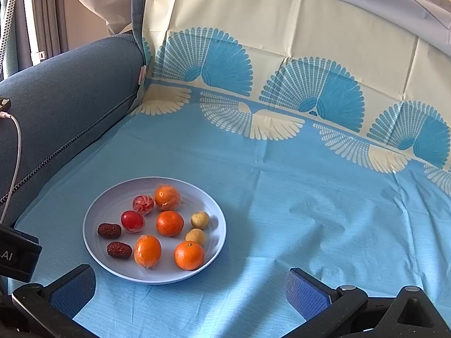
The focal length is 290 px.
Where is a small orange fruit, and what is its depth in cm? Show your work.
Pixel: (146, 251)
Endpoints: (142, 266), (151, 235)
Apparent span = √((151 − 142)² + (266 − 235)²) = 32 px
True span ≈ 4.1 cm
Depth = focal length × true span / apparent span = 290 × 4.1 / 32 = 37.2 cm
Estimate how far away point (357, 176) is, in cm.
55.3
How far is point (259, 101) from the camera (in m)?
0.71
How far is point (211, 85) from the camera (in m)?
0.73
